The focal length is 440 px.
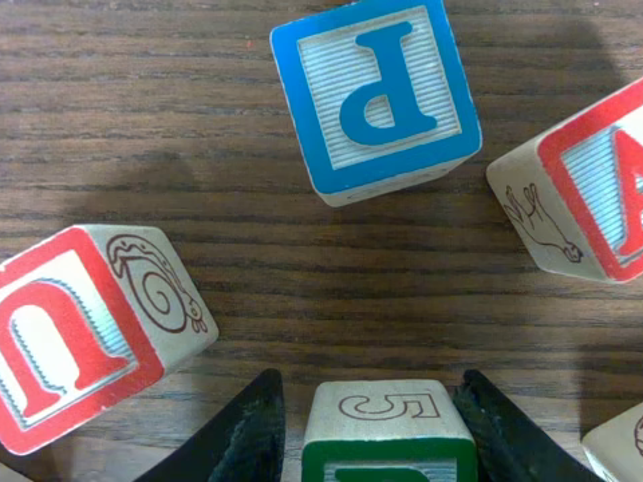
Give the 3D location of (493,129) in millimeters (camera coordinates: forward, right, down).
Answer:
(99, 41, -26)

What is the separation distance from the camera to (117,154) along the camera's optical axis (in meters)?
0.107

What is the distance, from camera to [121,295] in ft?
0.248

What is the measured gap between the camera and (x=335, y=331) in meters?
0.103

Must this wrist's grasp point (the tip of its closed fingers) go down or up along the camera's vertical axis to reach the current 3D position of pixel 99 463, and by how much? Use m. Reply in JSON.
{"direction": "down", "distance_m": 0.019}

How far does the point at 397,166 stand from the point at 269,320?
0.168 feet

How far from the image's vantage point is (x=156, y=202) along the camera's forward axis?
106 millimetres

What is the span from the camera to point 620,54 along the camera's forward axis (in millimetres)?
97

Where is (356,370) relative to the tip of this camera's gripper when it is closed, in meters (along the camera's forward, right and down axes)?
(0.008, 0.000, -0.003)

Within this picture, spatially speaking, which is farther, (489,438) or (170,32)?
(170,32)

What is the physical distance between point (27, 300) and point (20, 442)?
0.024 meters

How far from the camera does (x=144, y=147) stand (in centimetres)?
10.6

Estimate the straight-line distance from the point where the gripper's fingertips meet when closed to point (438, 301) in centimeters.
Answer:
2.8

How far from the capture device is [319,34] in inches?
2.85

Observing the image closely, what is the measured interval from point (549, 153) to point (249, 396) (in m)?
0.068

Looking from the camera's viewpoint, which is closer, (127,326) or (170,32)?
(127,326)

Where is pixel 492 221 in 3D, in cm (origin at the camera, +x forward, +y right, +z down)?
(10.0, 4.1, -0.5)

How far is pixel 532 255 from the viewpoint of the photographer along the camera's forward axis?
97mm

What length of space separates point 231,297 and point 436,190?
0.054 metres

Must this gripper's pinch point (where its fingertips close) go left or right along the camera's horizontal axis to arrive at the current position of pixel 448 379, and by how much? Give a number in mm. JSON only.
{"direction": "right", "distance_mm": 21}

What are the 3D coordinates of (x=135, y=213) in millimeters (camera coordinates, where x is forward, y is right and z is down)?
(106, -43, -6)

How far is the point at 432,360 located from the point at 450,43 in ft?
0.226

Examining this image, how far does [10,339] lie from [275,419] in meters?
0.048

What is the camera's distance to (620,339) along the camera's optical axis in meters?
0.097
